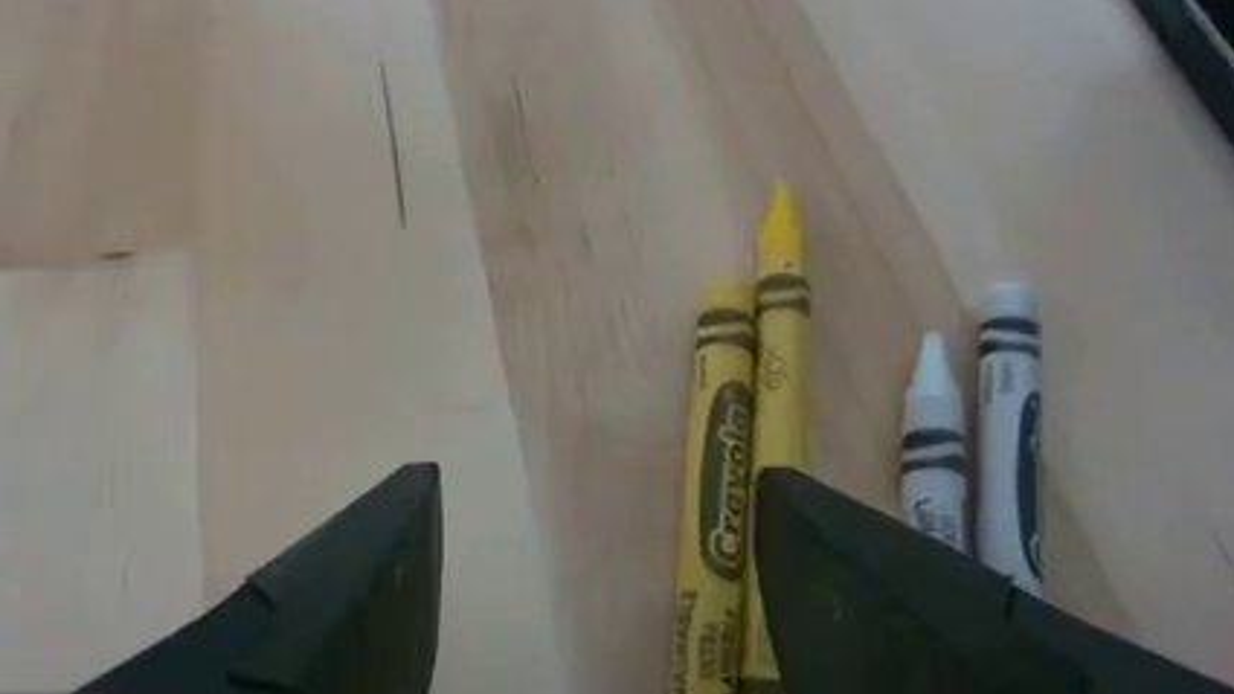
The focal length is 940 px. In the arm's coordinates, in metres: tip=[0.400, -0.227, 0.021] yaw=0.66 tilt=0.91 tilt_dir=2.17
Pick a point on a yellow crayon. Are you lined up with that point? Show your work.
Yellow crayon: at (715, 570)
Spot straight below the gripper: (580, 567)
Error right in the picture ≈ 0.017 m
Error up in the picture ≈ -0.003 m
Picture right, in the arm's axes = (cos(yaw), sin(yaw)) = (cos(0.66), sin(0.66)) = (0.790, 0.613)
Picture up, in the arm's axes = (-sin(yaw), cos(yaw)) = (-0.613, 0.790)
Move = error right × picture right + error up × picture up = 0.017 × (0.790, 0.613) + (-0.003) × (-0.613, 0.790) = (0.015, 0.008) m
New position = tip + move = (0.400, -0.227) + (0.015, 0.008) = (0.415, -0.219) m
Distance to move = √(0.015² + 0.008²) = 0.017 m
Lined up (within 0.02 m)? 0.017 < 0.02, so yes
